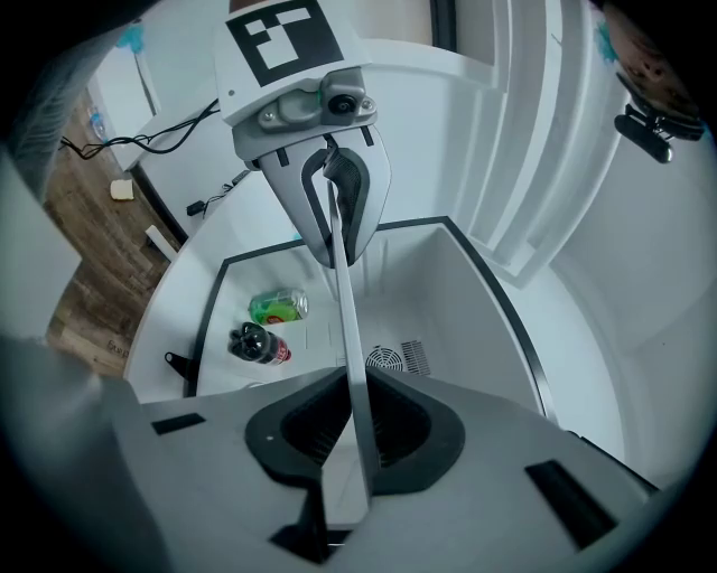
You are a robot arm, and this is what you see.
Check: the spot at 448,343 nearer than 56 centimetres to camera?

Yes.

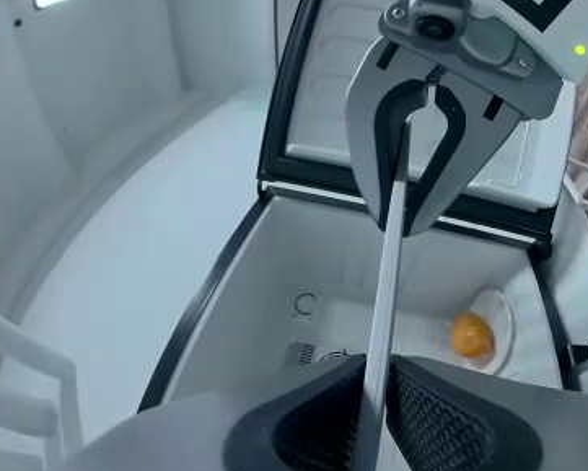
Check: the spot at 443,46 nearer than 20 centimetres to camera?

Yes.

